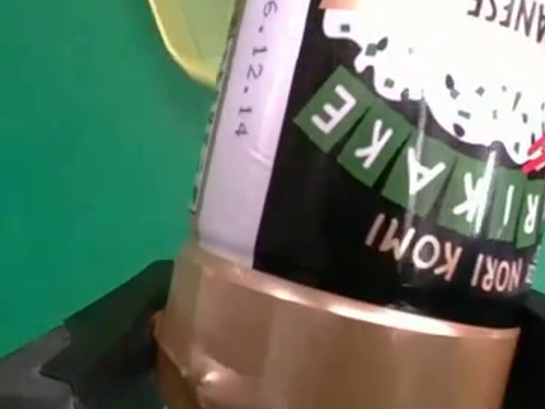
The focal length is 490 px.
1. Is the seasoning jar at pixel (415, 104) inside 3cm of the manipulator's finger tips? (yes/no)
no
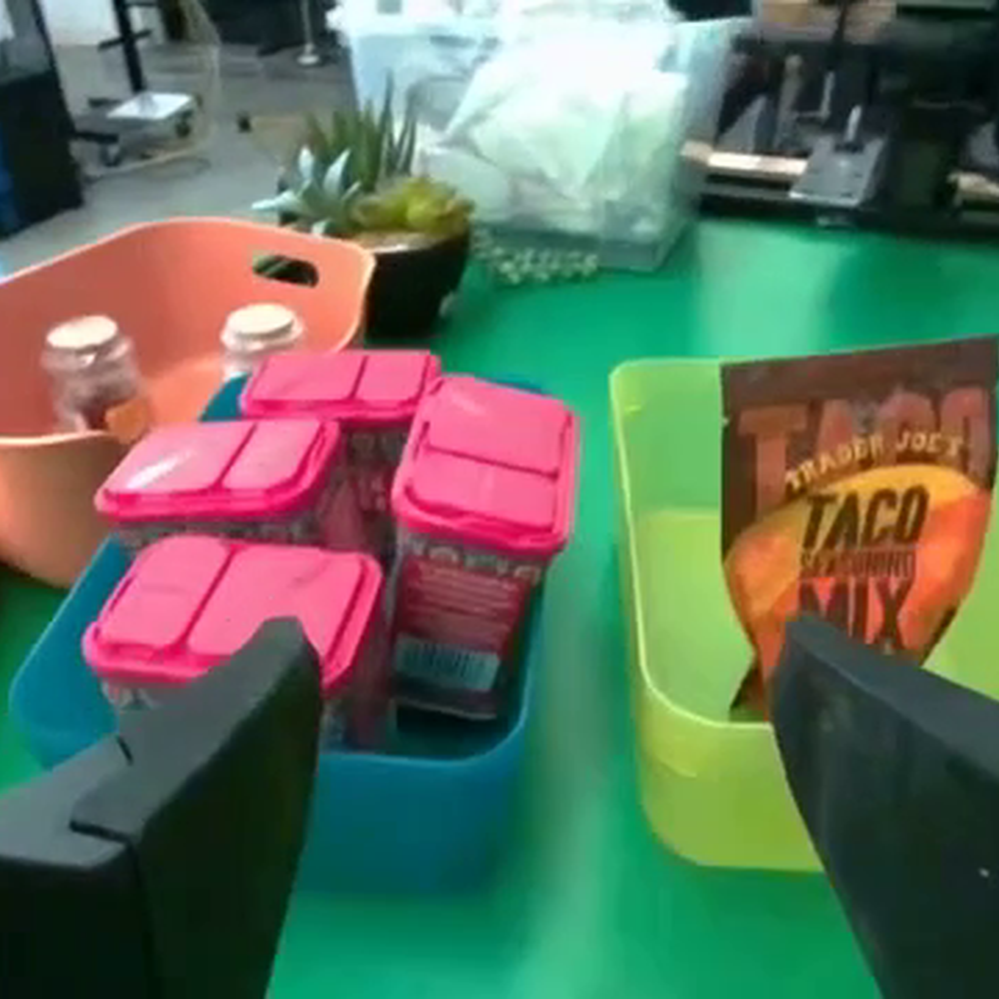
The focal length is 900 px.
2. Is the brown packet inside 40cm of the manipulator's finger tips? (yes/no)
yes
